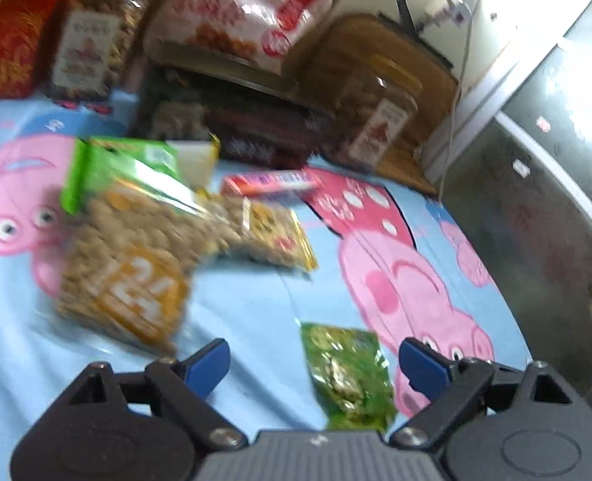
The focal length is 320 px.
* **Euclidean the grey cabinet located at (565, 169)–the peanut bag located at (121, 270):** 70.2 centimeters.
* **the point at (186, 192) camera depth:** 18.8 centimeters.
* **the peanut bag located at (121, 270) camera distance:** 14.4 centimeters.
* **z offset the point at (368, 248) from the point at (304, 269):** 7.0 centimeters.
